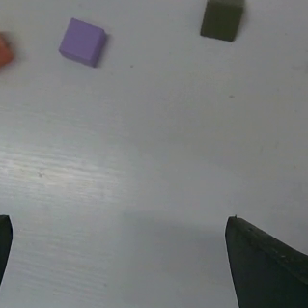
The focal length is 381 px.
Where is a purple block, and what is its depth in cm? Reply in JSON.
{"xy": [82, 41], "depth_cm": 30.8}
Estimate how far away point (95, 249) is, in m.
0.314
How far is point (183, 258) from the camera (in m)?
0.306
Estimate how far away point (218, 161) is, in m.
0.307
